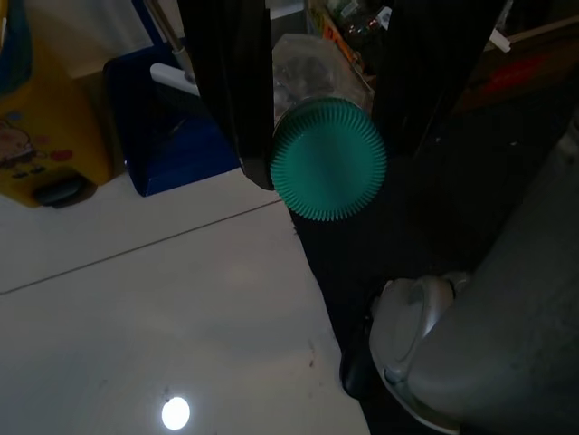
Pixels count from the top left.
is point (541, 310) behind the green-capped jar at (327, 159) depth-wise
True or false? true
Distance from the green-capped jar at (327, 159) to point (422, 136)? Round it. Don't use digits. two centimetres
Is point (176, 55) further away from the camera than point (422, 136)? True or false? true
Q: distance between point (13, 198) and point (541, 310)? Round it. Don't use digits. sixty-three centimetres
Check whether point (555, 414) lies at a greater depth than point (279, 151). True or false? true
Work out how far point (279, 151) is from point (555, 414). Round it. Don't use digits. thirteen centimetres
